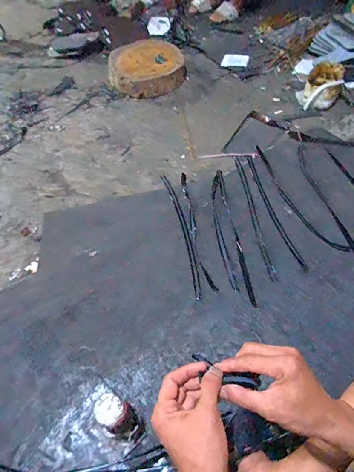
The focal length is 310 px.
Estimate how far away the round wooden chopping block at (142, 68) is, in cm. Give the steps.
Edges: (108, 68), (186, 68)
Real size ≈ 34.9 cm
Size in the image = 186 − 108 = 78 px
Distance from the camera = focal length × real size ÷ size in the image = 310 × 34.9 ÷ 78 = 138.7 cm
